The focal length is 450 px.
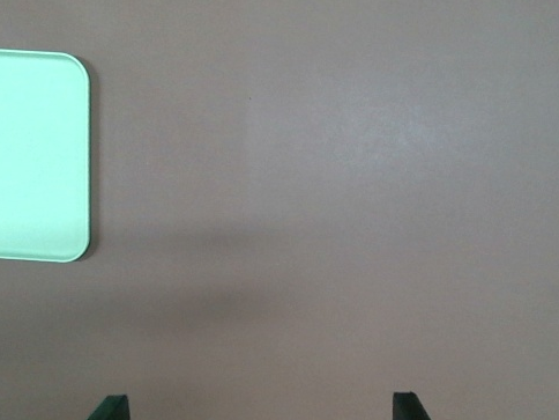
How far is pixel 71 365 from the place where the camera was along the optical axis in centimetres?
62.1

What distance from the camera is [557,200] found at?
22.31 inches

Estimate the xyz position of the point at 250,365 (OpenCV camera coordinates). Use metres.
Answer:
(-0.041, 0.214, 0.607)

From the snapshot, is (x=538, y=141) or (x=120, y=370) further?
(x=120, y=370)

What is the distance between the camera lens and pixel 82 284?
60.9 centimetres

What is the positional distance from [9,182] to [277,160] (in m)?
0.354

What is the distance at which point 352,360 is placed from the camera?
599 millimetres

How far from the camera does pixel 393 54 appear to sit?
1.844ft

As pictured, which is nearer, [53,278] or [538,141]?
[538,141]

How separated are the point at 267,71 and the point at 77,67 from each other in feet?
0.782

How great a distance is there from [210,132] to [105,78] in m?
0.149

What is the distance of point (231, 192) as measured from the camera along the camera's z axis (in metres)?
0.588

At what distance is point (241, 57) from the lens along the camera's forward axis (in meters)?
0.572

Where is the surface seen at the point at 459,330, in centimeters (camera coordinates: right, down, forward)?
(24.3, 16.3, 58.8)

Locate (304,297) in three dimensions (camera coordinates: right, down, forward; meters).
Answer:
(0.034, 0.118, 0.595)

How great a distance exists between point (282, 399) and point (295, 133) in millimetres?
363

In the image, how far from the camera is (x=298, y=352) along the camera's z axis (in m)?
0.602

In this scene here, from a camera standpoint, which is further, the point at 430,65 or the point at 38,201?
the point at 38,201

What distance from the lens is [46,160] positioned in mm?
592

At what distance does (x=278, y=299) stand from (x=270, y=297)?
0.011 m

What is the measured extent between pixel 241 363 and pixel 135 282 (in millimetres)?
183
